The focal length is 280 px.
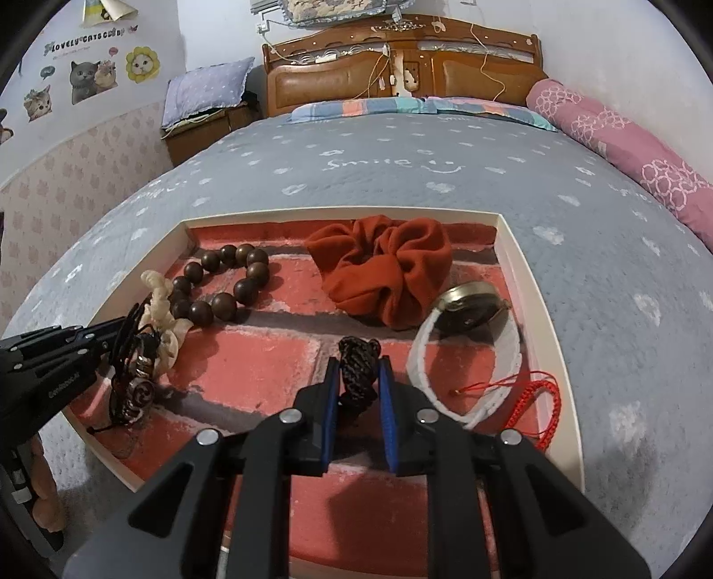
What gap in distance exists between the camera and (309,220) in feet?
0.777

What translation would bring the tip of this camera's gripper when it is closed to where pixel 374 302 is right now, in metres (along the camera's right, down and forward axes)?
(0.008, -0.031, 0.027)

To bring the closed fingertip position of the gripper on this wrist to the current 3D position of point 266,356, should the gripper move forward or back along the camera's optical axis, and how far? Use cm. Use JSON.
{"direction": "forward", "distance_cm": 2.9}

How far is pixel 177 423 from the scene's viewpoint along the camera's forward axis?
0.407ft

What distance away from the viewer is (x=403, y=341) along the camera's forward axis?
0.519 feet

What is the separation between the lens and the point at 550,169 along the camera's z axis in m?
0.415

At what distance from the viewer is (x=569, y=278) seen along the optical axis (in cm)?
18.6

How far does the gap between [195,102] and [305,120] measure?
35.15 inches

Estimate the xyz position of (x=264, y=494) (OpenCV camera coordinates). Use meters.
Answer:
(-0.020, 0.044, 0.045)

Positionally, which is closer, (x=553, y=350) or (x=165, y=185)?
(x=553, y=350)

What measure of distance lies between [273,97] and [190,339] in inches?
69.44

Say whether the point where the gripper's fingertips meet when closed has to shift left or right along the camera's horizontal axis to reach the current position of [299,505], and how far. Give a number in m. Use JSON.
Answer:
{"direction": "left", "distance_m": 0.027}

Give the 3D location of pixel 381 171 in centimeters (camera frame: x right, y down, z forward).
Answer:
(3.6, -18.7, 39.6)

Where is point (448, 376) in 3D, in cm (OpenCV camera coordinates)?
(4.9, 4.5, 13.8)

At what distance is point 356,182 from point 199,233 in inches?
8.62

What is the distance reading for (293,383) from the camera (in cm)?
14.4

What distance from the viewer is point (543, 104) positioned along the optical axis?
892mm

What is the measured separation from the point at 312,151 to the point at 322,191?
288 mm

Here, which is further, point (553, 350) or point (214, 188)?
point (214, 188)

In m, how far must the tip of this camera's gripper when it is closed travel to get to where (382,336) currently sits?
0.037

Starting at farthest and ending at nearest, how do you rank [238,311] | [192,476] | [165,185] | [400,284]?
1. [165,185]
2. [238,311]
3. [400,284]
4. [192,476]

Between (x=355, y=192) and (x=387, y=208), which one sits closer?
(x=387, y=208)

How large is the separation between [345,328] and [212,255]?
14.7cm

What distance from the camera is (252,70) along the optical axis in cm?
128.4

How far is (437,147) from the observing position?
20.38 inches

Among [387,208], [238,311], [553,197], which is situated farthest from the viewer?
[553,197]

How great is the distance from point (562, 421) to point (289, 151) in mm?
698
